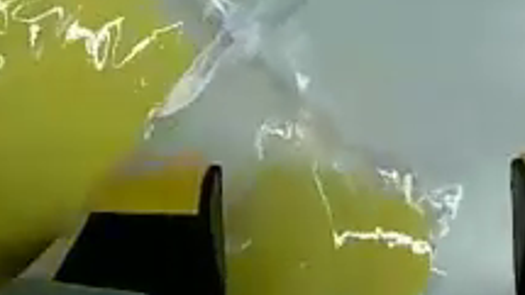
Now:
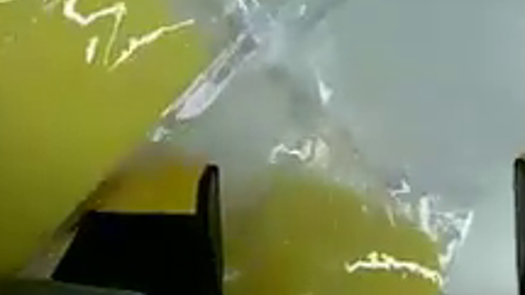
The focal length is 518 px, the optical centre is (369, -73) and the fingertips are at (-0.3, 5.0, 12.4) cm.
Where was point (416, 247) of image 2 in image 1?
[403, 219]
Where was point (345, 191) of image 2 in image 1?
[331, 168]
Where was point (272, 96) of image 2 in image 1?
[253, 84]
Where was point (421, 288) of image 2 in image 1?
[412, 259]
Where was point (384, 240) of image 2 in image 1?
[371, 212]
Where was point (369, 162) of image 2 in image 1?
[352, 141]
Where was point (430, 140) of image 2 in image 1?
[422, 130]
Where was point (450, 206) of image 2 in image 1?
[438, 182]
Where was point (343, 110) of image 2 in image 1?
[321, 97]
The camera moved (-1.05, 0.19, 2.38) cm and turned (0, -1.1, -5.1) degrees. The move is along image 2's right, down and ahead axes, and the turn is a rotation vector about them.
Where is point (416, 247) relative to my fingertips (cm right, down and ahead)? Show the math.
Same point in image 1: (403, 219)
Lens distortion: too large to triangulate
Estimated depth ≈ 14.2 cm
Right of the camera ≈ 1.5 cm
Down from the camera ≈ 10.2 cm
Offset = (right, down, depth) − fingertips = (1.5, 10.2, 14.2) − (-0.3, 5.0, 12.4) = (1.8, 5.2, 1.8) cm
Would the fingertips close on that exact spot? no
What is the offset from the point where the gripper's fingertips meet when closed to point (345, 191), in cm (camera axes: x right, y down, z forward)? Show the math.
Same point in image 1: (331, 168)
Lens distortion: too large to triangulate
Estimated depth ≈ 13.9 cm
Right of the camera ≈ -0.7 cm
Down from the camera ≈ 7.8 cm
Offset = (right, down, depth) − fingertips = (-0.7, 7.8, 13.9) − (-0.3, 5.0, 12.4) = (-0.4, 2.8, 1.5) cm
Would the fingertips close on that exact spot? no
